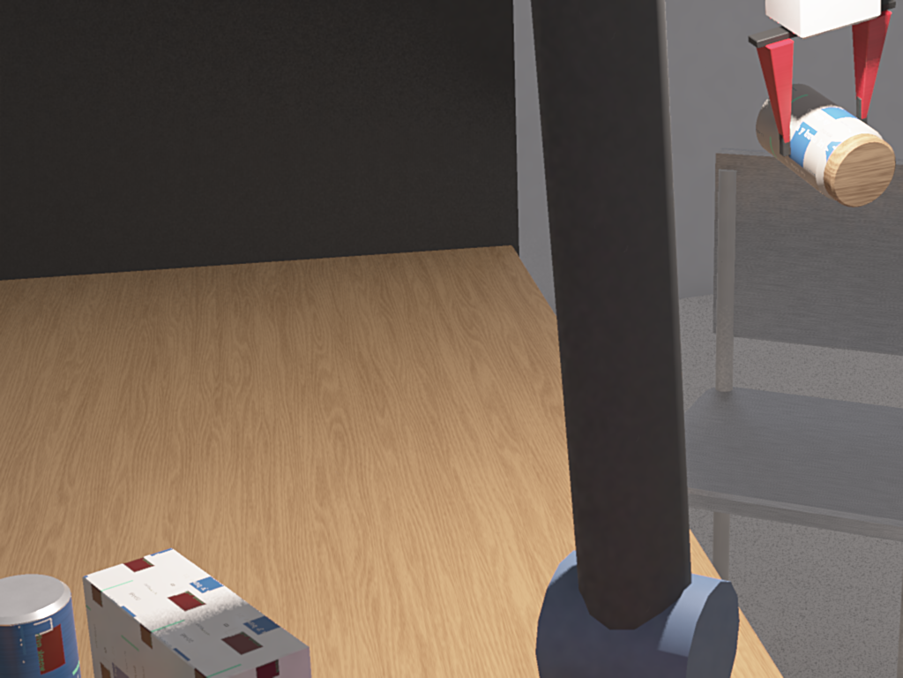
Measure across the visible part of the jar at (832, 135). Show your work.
Physical size ≈ 6.3 cm
Edge pixels: (803, 178), (848, 112)
Size in the image = sqrt((848 - 803)^2 + (178 - 112)^2) = 80 px
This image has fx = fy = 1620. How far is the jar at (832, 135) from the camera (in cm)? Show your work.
Depth = focal length * physical size / size in the image = 1620 * 6.3 / 80 = 127.6 cm
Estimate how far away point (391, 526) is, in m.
1.52
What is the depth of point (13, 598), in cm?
117.0
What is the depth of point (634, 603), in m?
1.05
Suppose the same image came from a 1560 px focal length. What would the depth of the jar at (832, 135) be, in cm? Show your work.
Depth = focal length * physical size / size in the image = 1560 * 6.3 / 80 = 122.8 cm
